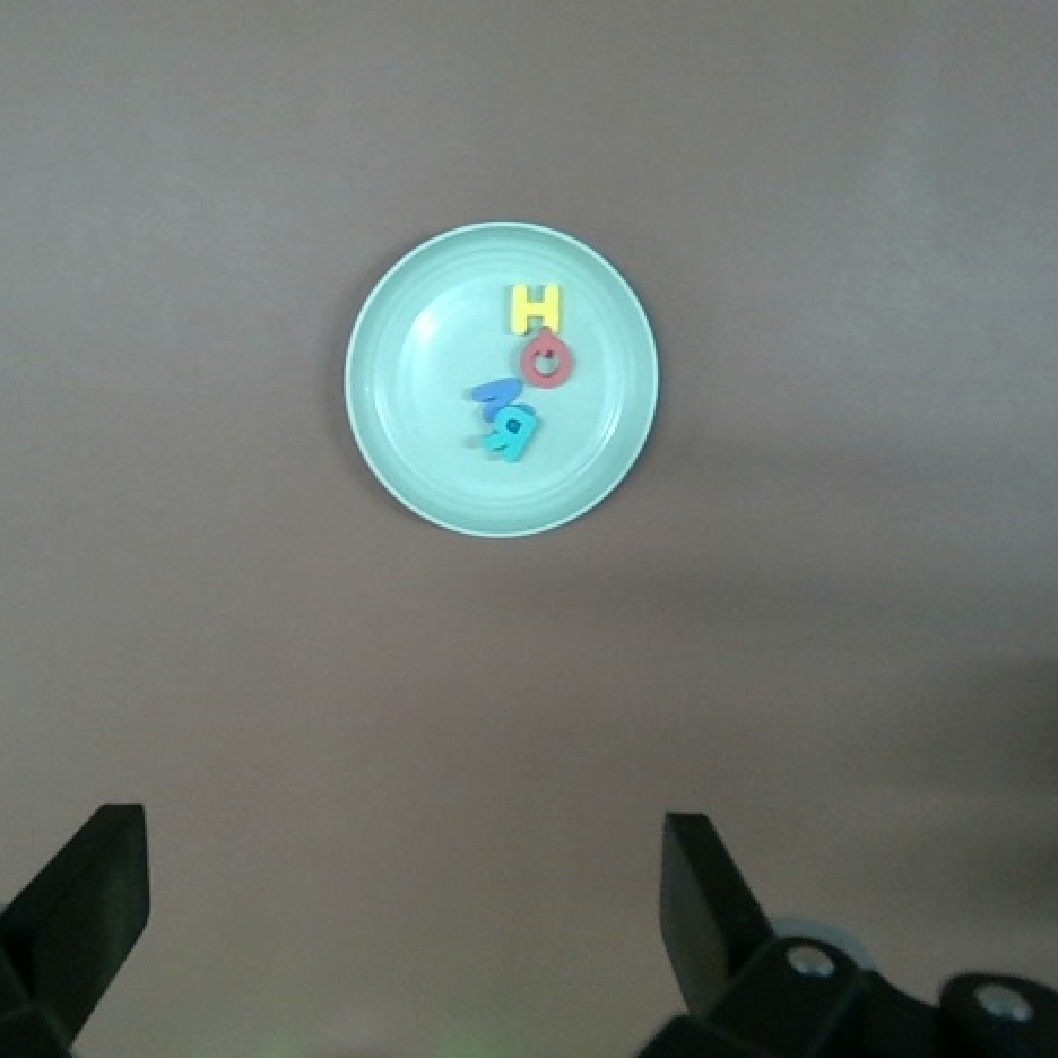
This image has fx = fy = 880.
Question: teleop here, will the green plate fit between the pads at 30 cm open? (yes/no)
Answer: yes

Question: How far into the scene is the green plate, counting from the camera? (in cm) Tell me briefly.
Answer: Somewhere near 58 cm.

